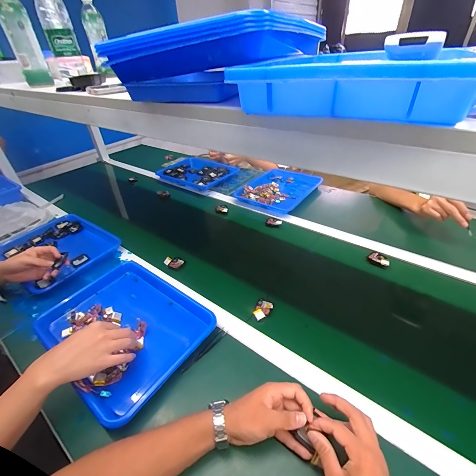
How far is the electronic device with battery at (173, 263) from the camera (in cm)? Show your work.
Edges: (164, 259), (183, 265)
True size ≈ 5.6 cm
Size in the image = sqrt((183 - 164)^2 + (265 - 259)^2) = 20 px
Focal length ≈ 260 px
Depth = focal length * true size / size in the image = 260 * 5.6 / 20 = 72.8 cm
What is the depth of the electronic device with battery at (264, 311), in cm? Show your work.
Edges: (266, 300), (257, 321)
True size ≈ 5.0 cm
Size in the image = sqrt((266 - 257)^2 + (321 - 300)^2) = 23 px
Depth = focal length * true size / size in the image = 260 * 5.0 / 23 = 56.5 cm
